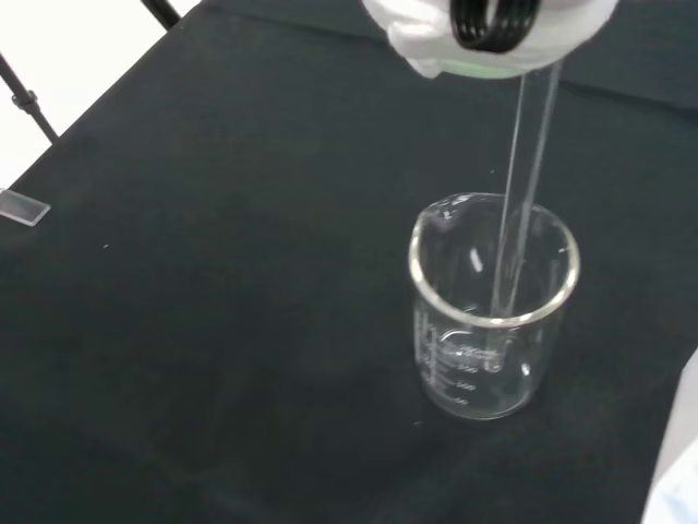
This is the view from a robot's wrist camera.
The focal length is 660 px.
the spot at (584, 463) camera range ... 31.5 cm
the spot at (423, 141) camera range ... 45.6 cm
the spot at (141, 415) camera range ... 35.0 cm
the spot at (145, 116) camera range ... 49.6 cm
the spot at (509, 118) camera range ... 46.2 cm
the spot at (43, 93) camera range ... 115.0 cm
